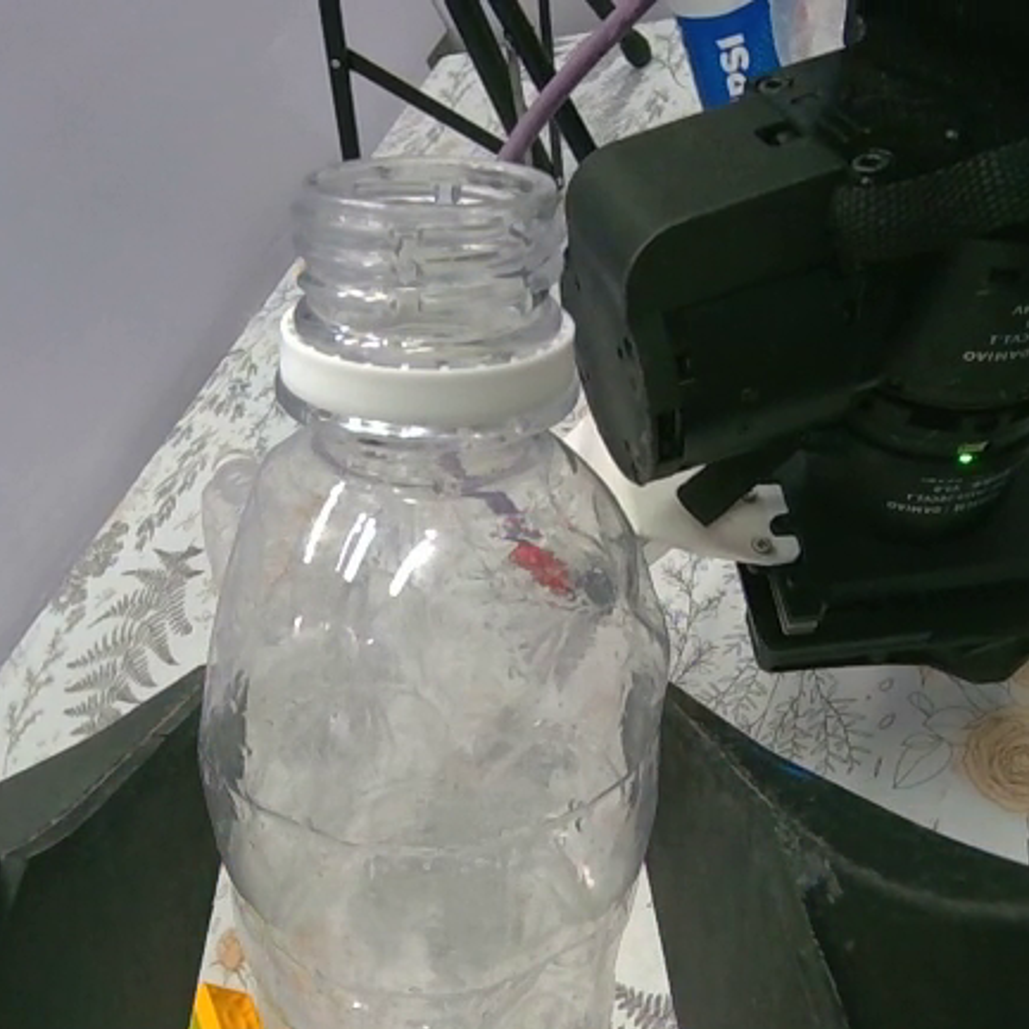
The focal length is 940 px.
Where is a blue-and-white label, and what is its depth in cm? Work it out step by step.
Location: (730, 48)
Opposite edges: (691, 63), (772, 44)
Size in the image = sqrt((772 - 691)^2 + (63 - 44)^2) = 83 px
Real size: about 3.7 cm
Depth = focal length * real size / size in the image = 940 * 3.7 / 83 = 41.9 cm
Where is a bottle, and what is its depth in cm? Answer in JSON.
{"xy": [440, 652], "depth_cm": 8.7}
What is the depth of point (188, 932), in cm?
11.9
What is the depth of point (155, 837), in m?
0.11
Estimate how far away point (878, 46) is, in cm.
19.0
